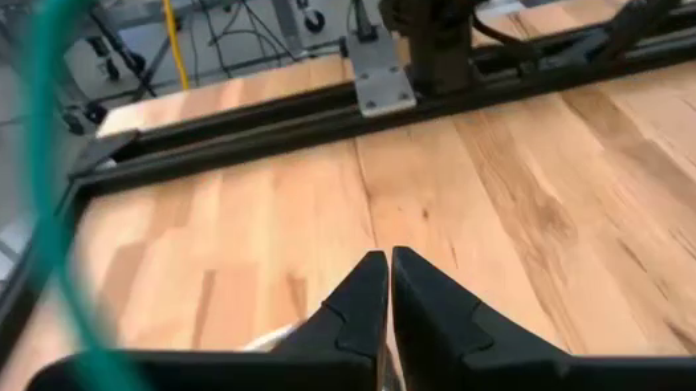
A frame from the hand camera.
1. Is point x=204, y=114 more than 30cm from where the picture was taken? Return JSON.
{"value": true}
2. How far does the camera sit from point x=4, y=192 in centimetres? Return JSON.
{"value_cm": 197.9}
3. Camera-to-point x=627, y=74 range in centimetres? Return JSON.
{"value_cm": 38.4}
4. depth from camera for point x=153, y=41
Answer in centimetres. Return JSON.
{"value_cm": 288.4}
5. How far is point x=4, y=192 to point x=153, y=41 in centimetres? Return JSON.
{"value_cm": 139.2}
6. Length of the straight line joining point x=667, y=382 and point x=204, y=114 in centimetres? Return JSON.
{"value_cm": 51.7}
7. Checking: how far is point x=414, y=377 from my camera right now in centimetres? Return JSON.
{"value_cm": 8.6}
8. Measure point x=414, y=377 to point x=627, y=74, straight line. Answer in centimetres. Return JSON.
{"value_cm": 41.1}
